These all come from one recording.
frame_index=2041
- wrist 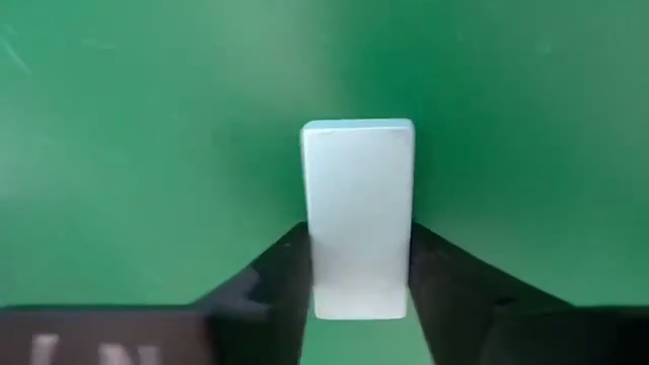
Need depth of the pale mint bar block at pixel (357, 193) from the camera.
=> 9.1 cm.
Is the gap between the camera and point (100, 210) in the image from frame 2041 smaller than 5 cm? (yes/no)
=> No.
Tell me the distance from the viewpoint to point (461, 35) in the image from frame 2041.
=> 8.5 cm.
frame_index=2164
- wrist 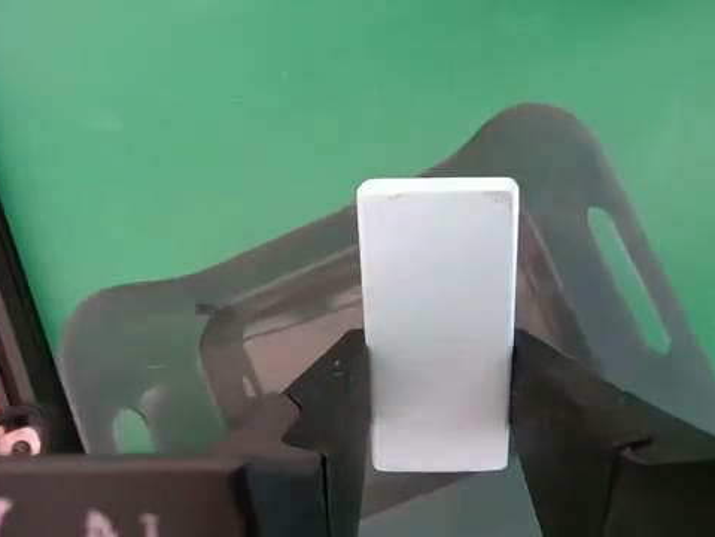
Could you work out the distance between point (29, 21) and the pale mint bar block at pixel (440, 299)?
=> 30.7 cm.
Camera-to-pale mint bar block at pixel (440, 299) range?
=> 9.1 cm.
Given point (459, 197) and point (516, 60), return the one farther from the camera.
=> Point (516, 60).
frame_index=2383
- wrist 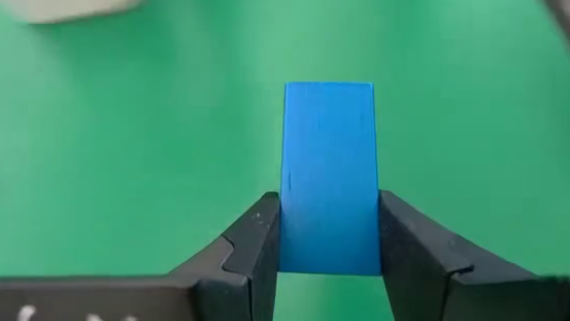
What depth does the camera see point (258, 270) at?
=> 6.9 cm.
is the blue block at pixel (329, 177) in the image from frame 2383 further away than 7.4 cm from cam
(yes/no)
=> Yes.
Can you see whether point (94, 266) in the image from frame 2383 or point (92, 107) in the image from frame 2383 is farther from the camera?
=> Point (92, 107) in the image from frame 2383.
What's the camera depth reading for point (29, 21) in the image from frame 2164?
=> 27.9 cm.
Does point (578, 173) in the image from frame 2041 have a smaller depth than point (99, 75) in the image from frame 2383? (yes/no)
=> Yes.
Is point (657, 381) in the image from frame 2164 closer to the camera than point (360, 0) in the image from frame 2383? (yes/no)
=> Yes.
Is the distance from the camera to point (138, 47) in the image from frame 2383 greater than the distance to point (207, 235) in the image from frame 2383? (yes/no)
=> Yes.
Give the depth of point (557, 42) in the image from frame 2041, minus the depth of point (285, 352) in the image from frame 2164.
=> -15.6 cm.
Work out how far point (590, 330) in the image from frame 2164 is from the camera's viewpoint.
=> 22.2 cm.
